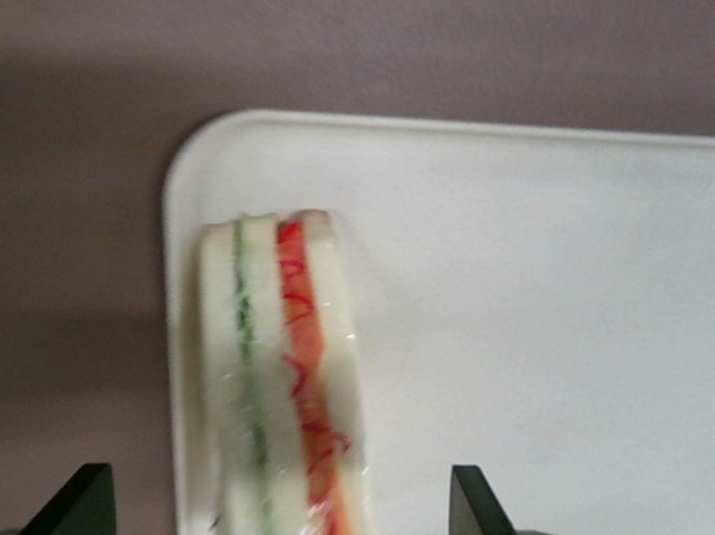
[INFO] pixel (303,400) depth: 7.0 inches.
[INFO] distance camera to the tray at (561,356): 11.0 inches.
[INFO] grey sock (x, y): Not found.
